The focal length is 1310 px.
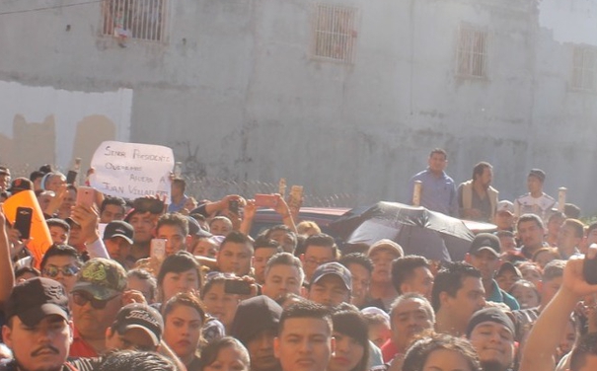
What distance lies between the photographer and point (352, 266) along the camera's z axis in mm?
9507

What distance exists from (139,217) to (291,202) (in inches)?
82.1

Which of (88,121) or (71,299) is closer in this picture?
(71,299)

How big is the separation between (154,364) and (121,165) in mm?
9130

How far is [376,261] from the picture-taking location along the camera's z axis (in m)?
9.68

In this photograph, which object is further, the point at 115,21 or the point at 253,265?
the point at 115,21

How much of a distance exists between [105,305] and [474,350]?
1.94m

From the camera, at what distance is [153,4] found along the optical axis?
24.2 m

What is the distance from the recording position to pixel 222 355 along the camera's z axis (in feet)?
20.3

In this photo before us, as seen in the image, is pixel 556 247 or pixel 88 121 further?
pixel 88 121

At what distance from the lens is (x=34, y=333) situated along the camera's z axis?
17.2ft

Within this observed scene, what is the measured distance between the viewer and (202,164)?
2504 centimetres

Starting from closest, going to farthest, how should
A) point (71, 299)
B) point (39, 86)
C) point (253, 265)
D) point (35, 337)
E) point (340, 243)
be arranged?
1. point (35, 337)
2. point (71, 299)
3. point (253, 265)
4. point (340, 243)
5. point (39, 86)

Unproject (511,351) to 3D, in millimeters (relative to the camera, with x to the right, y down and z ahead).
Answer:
(1124, 877, 6888)

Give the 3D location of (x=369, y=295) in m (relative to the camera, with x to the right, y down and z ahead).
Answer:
(0.52, 0.80, 9.54)

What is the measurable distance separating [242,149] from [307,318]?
19357 mm

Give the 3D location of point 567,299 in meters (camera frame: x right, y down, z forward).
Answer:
(1.18, 0.50, 5.75)

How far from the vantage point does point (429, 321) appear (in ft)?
24.4

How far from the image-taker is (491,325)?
690 centimetres

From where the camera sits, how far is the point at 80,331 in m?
6.77

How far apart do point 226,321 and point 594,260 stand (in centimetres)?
285

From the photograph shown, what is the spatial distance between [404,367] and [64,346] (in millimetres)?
1661

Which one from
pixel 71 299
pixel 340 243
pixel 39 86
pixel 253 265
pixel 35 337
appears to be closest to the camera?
pixel 35 337
